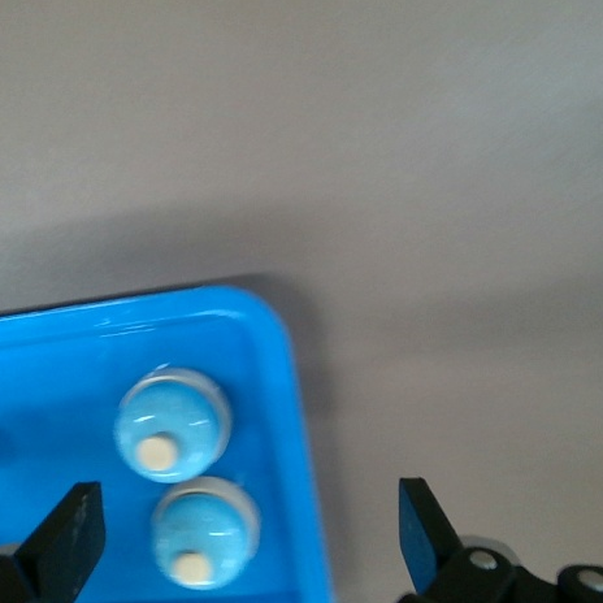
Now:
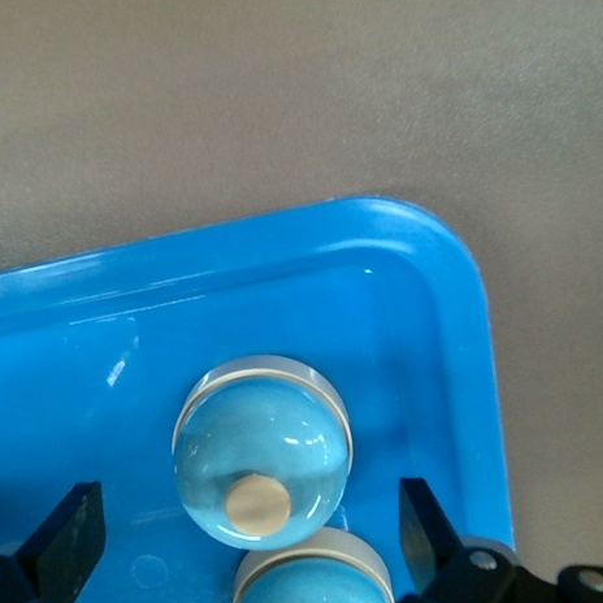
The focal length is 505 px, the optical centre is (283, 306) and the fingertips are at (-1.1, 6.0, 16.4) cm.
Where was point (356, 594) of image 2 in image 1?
[225, 517]
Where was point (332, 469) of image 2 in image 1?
[206, 436]
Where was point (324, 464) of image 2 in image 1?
[200, 433]
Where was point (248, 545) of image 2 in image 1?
[155, 478]
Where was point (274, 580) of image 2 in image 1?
[177, 505]
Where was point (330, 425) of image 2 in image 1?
[208, 410]
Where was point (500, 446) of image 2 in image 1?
[301, 430]
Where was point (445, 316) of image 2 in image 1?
[265, 355]
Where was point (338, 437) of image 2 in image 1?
[212, 417]
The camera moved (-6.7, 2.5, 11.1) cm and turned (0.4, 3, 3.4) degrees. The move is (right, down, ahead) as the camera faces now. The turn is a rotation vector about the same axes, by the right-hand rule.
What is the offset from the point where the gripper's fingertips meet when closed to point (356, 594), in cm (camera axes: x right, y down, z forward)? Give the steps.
In image 1: (225, 517)
Lens distortion: small
Without the rotation = (225, 517) rotated by (-0.4, -3, -3.4) degrees = (211, 526)
Parallax in x = 211 - 356 = -145 px
Pixels from centre = 211 - 283 = -72 px
Depth = (focal length * move right - pixels from centre * move ahead) / parallax = (505 * (-6.7) - (-72) * 11.1) / (-145) = (-3383.5 - (-799.2)) / (-145) = -2584.3 / (-145) = 17.8 cm
Right of the camera ~ 2.6 cm
Down from the camera ~ 10.3 cm
Offset = (right, down, depth) - fingertips = (2.6, 10.3, 17.8) - (-1.1, 6.0, 16.4) = (3.7, 4.3, 1.4) cm
Between the fingers? no
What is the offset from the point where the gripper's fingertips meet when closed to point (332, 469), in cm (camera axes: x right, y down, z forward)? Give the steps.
In image 1: (206, 436)
Lens distortion: small
Without the rotation = (206, 436) rotated by (-0.4, -3, -3.4) degrees = (187, 446)
Parallax in x = 187 - 332 = -145 px
Pixels from centre = 187 - 283 = -96 px
Depth = (focal length * move right - pixels from centre * move ahead) / parallax = (505 * (-6.7) - (-96) * 11.1) / (-145) = (-3383.5 - (-1065.6)) / (-145) = -2317.9 / (-145) = 16.0 cm
Right of the camera = (x - centre x) * depth / focal length = (332 - 283) * 16.0 / 505 = 1.6 cm
Down from the camera = (y - centre y) * depth / focal length = (469 - 306) * 16.0 / 505 = 5.2 cm
Offset = (right, down, depth) - fingertips = (1.6, 5.2, 16.0) - (-1.1, 6.0, 16.4) = (2.7, -0.8, -0.4) cm
Between the fingers? maybe
